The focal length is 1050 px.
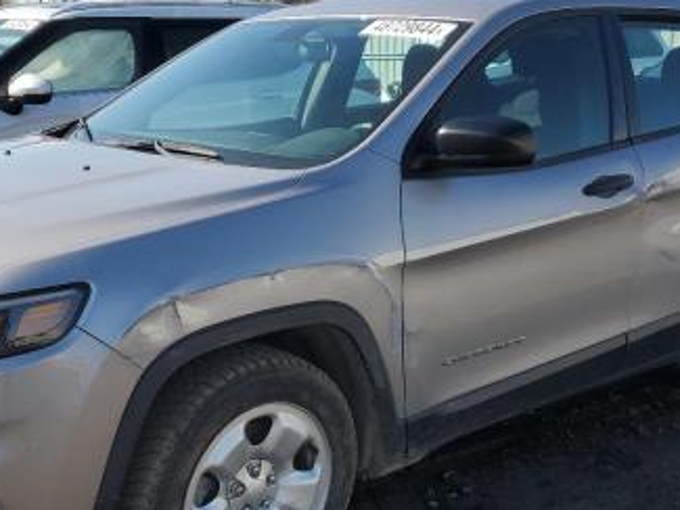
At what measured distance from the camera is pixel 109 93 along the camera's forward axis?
23.2 feet

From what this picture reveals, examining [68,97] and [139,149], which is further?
[68,97]

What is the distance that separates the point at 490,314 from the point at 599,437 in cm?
132

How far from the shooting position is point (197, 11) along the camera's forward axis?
764 cm

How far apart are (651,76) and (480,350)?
1513 mm

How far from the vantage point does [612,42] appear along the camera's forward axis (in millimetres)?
4160

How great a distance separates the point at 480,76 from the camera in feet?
11.9

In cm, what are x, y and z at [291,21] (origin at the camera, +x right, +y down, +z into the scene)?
(-20, -94, 431)

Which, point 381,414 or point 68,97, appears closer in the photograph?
point 381,414

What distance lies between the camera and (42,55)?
696cm

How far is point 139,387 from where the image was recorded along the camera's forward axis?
2630mm

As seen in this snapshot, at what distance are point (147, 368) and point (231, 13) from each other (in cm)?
558

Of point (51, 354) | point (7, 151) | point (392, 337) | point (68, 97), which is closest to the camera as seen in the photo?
point (51, 354)

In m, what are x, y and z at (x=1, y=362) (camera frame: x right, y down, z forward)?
(-0.81, 0.26, 2.48)

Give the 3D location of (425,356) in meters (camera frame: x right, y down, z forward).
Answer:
(0.27, 0.32, 3.33)

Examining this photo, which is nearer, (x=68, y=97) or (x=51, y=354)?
(x=51, y=354)

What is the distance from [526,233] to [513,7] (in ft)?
2.78

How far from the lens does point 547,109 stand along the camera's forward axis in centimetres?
387

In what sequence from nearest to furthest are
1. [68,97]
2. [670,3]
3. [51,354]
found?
[51,354] → [670,3] → [68,97]

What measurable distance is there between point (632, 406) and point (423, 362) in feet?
6.31

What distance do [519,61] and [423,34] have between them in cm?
37

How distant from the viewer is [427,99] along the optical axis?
346cm

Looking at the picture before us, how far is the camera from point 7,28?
7194mm
